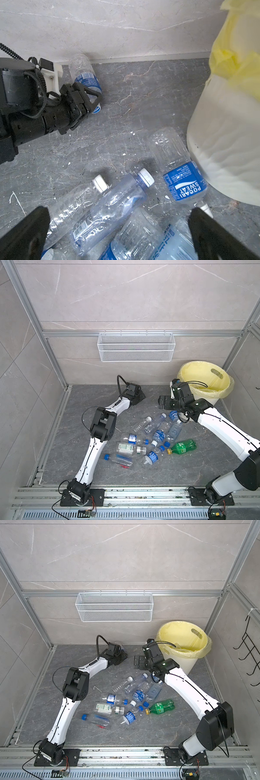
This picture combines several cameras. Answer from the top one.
Query: Is the point at (84, 167) at less than 720 millimetres from the camera?
Result: yes
Query: Is the bin seen at (246, 157) at less than 400 millimetres from the camera?
Result: yes
Query: Is the back wall seen at (122, 27) at less than 900 millimetres from the camera?
Result: yes
Query: Is the bottle seen at (84, 74) at less than 700 millimetres from the camera?
Result: yes
